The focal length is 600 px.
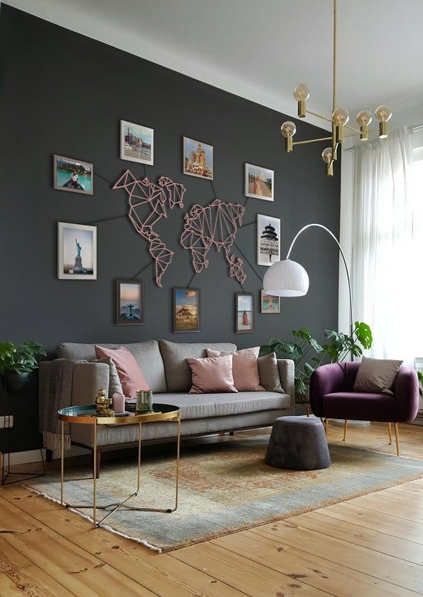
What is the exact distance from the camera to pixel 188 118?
5977 millimetres

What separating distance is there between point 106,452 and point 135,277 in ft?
5.15

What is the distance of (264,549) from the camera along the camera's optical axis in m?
2.81

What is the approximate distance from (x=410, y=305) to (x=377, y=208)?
1258 mm

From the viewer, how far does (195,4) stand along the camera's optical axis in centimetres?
497

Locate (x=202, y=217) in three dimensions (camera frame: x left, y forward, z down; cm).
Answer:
(9, 604, -81)

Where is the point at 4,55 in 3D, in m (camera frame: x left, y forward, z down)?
(1.60, 4.66, -1.88)

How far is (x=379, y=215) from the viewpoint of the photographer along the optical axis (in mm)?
7195

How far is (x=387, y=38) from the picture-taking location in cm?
551

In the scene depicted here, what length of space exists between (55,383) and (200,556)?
6.86 ft

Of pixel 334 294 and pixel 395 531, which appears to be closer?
pixel 395 531

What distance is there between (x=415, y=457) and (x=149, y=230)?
119 inches

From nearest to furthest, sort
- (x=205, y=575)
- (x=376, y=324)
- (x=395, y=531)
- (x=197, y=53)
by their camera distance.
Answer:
(x=205, y=575), (x=395, y=531), (x=197, y=53), (x=376, y=324)

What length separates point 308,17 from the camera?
203 inches

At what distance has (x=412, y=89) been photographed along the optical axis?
666 cm

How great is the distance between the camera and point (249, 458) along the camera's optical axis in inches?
187

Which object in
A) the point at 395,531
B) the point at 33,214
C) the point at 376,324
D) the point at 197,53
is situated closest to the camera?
the point at 395,531

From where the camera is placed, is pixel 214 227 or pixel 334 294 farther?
pixel 334 294

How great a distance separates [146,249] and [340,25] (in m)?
2.60

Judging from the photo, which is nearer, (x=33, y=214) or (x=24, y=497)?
(x=24, y=497)

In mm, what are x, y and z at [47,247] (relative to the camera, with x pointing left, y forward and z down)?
(1318, 4863, -412)

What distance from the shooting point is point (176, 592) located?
235cm

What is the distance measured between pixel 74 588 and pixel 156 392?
2.84m
